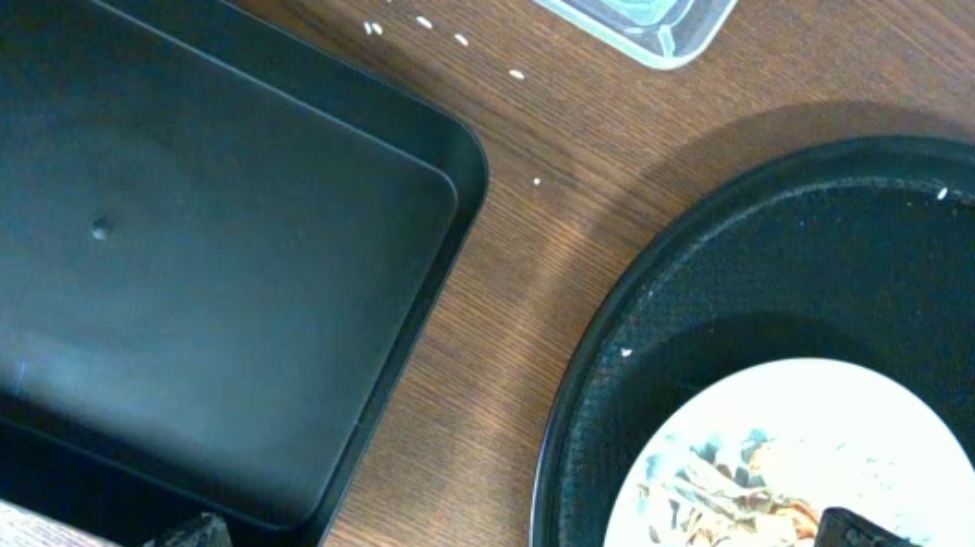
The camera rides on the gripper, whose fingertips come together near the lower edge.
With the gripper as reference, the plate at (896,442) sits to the right.
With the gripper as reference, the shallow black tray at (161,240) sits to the left.
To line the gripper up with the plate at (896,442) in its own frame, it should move 175mm right and 98mm down.
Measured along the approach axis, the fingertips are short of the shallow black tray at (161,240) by 163mm.
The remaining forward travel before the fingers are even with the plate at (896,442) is 159mm.
